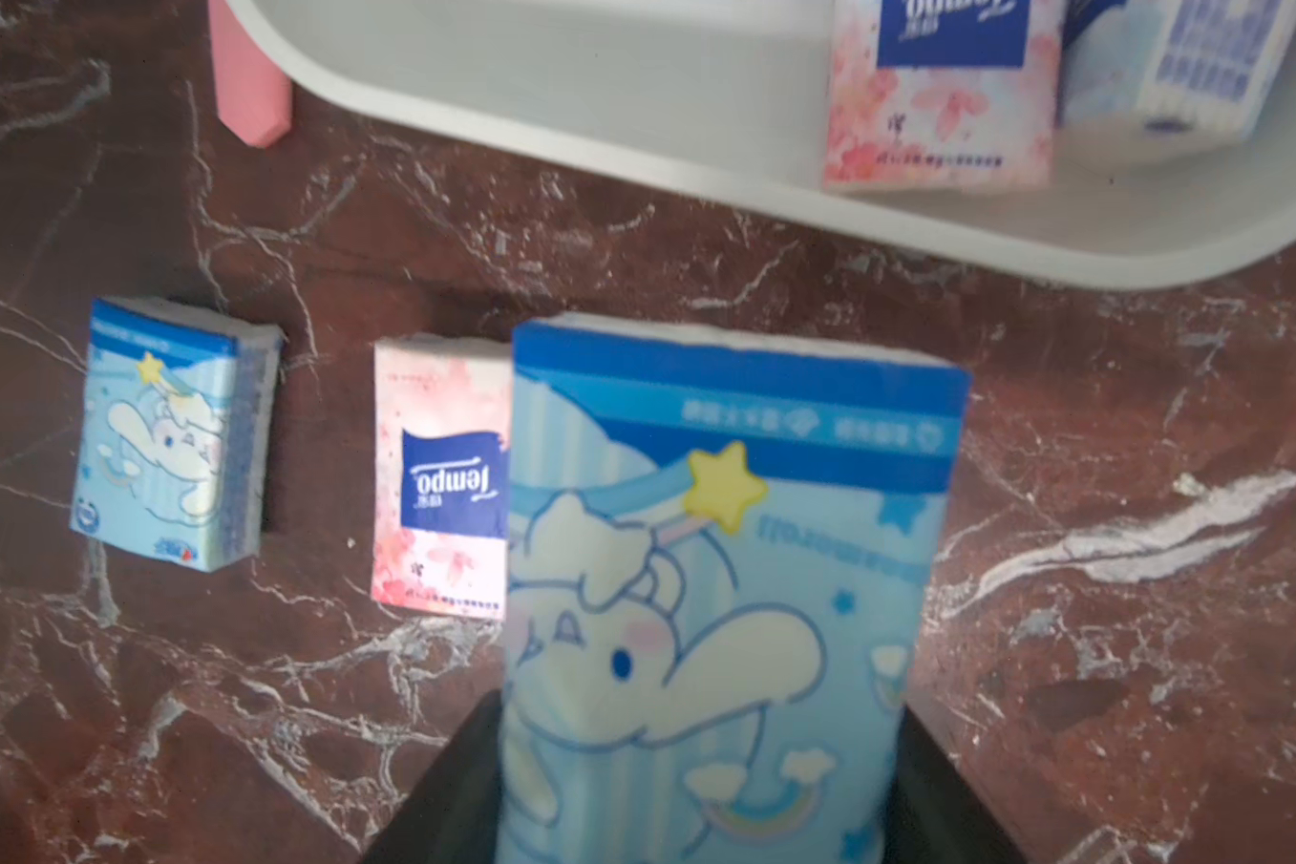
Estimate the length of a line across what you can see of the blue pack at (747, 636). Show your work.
True size: about 4.7 cm
Edges: (504, 622), (915, 646)
Size in pixels = sqrt((915 - 504)^2 + (646 - 622)^2) = 412 px
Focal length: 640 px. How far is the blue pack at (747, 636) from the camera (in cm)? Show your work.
Depth = focal length * true size / size in pixels = 640 * 4.7 / 412 = 7.3 cm
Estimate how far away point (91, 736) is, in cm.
25.0
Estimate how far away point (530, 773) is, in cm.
7.3
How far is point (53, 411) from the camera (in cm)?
23.6
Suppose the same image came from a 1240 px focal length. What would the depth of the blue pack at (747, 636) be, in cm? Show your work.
Depth = focal length * true size / size in pixels = 1240 * 4.7 / 412 = 14.1 cm
